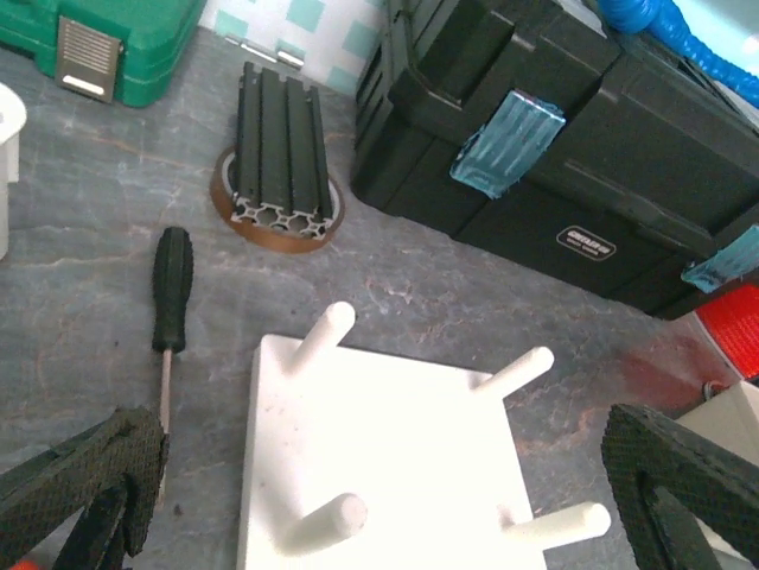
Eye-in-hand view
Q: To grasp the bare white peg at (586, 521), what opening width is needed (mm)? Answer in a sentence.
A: From the image, the width of the bare white peg at (586, 521) is estimated at 16 mm.
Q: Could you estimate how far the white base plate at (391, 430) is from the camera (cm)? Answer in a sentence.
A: The z-distance from the camera to the white base plate at (391, 430) is 25.5 cm.
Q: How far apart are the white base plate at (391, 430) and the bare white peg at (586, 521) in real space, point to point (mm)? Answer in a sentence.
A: Going straight from the white base plate at (391, 430) to the bare white peg at (586, 521) covers 103 mm.
